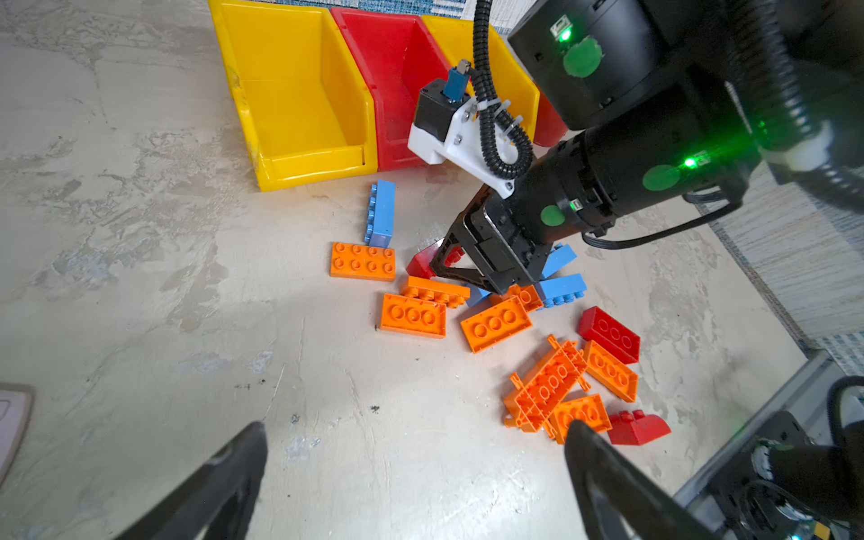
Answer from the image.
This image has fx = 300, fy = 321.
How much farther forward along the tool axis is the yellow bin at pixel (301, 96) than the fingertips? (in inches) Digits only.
14.3

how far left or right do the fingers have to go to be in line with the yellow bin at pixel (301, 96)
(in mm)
135 left

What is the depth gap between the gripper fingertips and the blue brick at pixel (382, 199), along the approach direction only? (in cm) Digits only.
24.6

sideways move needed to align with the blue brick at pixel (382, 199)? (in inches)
1.2 left

